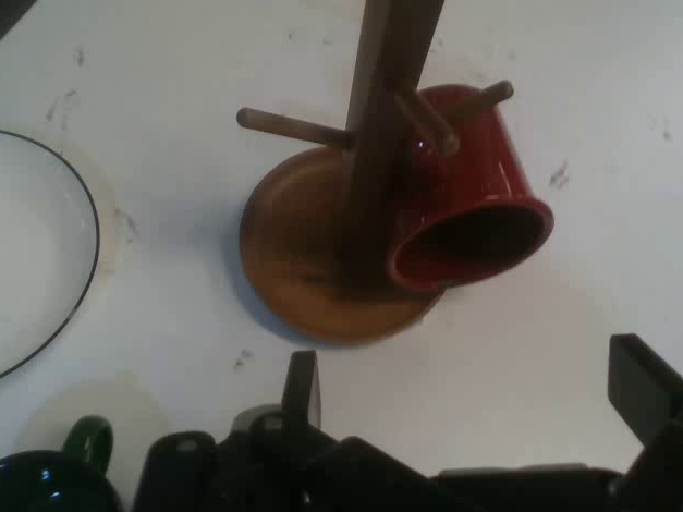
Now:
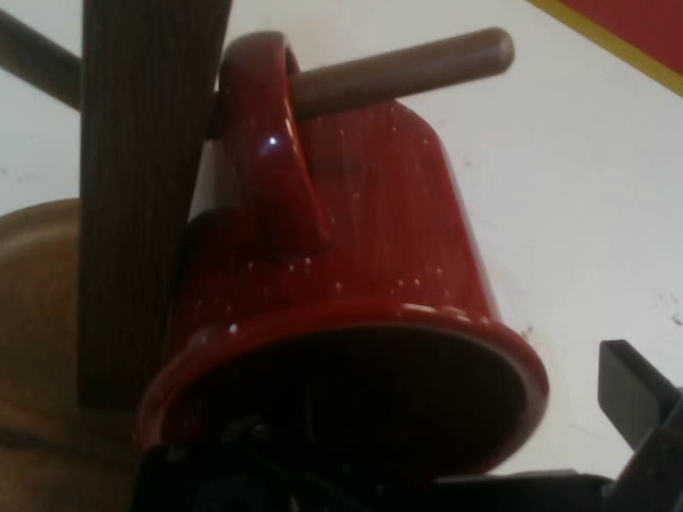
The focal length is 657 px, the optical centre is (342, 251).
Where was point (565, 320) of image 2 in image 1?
[588, 153]
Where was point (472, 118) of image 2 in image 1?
[509, 17]
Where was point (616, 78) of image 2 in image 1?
out of view
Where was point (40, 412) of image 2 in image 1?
[320, 265]
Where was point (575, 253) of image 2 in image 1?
[592, 103]
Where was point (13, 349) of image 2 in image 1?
[297, 239]
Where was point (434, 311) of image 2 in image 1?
[498, 196]
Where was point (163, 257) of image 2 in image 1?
[382, 194]
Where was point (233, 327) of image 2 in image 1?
[421, 218]
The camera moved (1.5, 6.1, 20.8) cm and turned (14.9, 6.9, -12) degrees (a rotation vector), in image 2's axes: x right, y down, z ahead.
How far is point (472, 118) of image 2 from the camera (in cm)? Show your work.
Same point in image 1: (509, 17)
Lens distortion: small
With the camera's turn undone = (509, 17) rotated by (-14.9, -6.9, 12) degrees = (445, 228)
Disparity in y = 228 − 118 = 110 px
Pixels from centre = 228 − 251 = -23 px
Depth = (focal length × move down − pixels from centre × move ahead) / disparity = (657 × 6.1 − (-23) × 20.8) / 110 = (4007.7 − (-478.4)) / 110 = 4486.1 / 110 = 40.8 cm
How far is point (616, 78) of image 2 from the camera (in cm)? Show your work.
Same point in image 1: out of view, so can't triangulate
Depth by eye ≈ 48.7 cm
